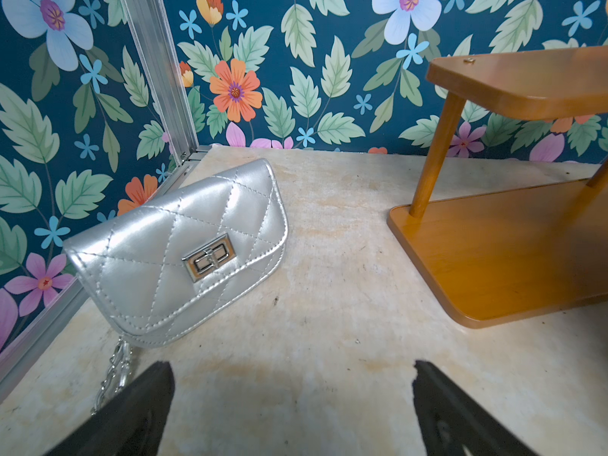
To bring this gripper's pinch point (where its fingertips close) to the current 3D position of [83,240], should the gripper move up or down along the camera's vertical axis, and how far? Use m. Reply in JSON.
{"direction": "up", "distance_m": 0.044}

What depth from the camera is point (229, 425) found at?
0.154 meters

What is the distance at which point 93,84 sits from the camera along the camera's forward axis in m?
0.303

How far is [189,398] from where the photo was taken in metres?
0.164

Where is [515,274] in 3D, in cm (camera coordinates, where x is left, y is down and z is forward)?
(-18.2, 3.8, 22.4)

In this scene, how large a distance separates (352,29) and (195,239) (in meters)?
0.345

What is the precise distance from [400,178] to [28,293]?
17.73 inches

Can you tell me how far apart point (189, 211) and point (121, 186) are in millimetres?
267

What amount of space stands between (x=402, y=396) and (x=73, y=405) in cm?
21.5

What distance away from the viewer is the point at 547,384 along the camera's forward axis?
0.564 feet

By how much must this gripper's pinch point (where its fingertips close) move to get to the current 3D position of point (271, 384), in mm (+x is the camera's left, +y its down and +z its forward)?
(19, 48, 75)

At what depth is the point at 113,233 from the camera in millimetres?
140

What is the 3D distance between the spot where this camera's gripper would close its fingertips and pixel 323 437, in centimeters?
8.6

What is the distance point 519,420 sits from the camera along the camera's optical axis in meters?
0.157

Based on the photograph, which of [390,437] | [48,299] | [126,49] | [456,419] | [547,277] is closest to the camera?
[456,419]

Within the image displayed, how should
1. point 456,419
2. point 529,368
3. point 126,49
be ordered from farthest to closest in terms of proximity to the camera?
point 126,49 > point 529,368 > point 456,419

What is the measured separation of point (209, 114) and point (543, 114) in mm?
449

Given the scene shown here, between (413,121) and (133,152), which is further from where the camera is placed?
(413,121)

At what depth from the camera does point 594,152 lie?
395mm

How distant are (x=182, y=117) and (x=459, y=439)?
0.510 m

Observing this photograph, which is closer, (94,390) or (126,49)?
(94,390)

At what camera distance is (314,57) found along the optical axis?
0.374 m

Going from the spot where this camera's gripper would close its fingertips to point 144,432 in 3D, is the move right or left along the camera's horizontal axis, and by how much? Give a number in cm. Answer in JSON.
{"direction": "left", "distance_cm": 4.7}

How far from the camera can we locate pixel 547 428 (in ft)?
0.507

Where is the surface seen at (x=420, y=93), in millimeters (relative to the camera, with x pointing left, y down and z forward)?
(-174, -189, 384)

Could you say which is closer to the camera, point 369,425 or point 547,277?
point 369,425

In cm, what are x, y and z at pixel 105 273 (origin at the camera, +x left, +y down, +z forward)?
(11.0, 2.3, 13.8)
